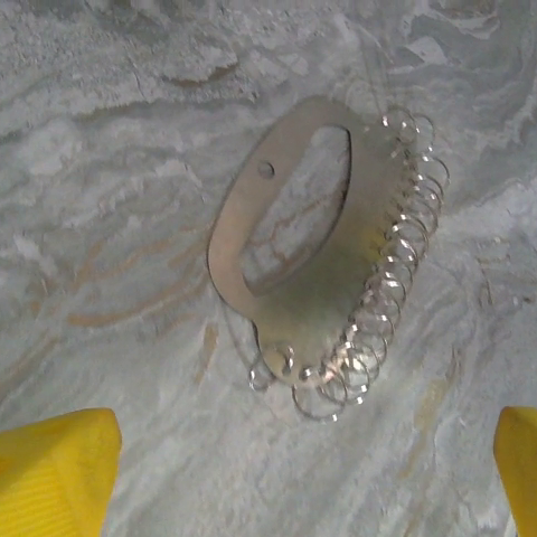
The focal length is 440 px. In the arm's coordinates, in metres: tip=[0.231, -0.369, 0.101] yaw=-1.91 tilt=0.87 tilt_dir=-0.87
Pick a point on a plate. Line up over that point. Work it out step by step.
Plate: at (322, 297)
Going straight down, the gripper lands at: (190, 415)
Offset right in the picture ≈ 0.058 m
Offset up in the picture ≈ 0.050 m
Picture right, in the arm's axes = (cos(yaw), sin(yaw)) = (cos(-1.91), sin(-1.91)) = (-0.333, -0.943)
Picture up, in the arm's axes = (-sin(yaw), cos(yaw)) = (0.943, -0.333)
Move = offset right × picture right + offset up × picture up = 0.058 × (-0.333, -0.943) + 0.050 × (0.943, -0.333) = (0.028, -0.071) m
Target = tip + move = (0.231, -0.369) + (0.028, -0.071) = (0.259, -0.440) m
Distance to move = √(0.028² + (-0.071)²) = 0.076 m
Lined up to begin with (within 0.02 m)? 0.076 ≥ 0.02, so no
